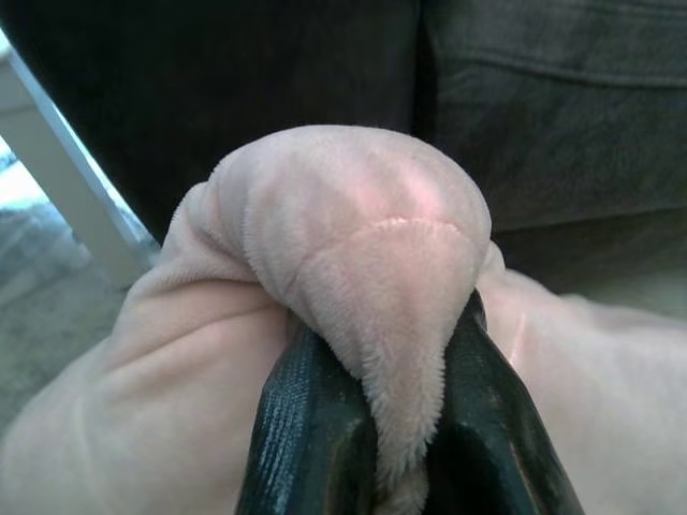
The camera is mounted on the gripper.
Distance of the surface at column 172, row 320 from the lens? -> About 107 millimetres
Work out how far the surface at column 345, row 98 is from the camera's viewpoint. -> About 270 millimetres
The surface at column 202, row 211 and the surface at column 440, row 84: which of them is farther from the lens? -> The surface at column 440, row 84
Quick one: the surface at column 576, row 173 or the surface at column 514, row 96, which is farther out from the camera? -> The surface at column 576, row 173
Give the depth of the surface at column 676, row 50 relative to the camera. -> About 263 millimetres
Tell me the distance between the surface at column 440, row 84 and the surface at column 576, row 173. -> About 124 millimetres
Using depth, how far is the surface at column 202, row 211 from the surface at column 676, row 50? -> About 309 millimetres
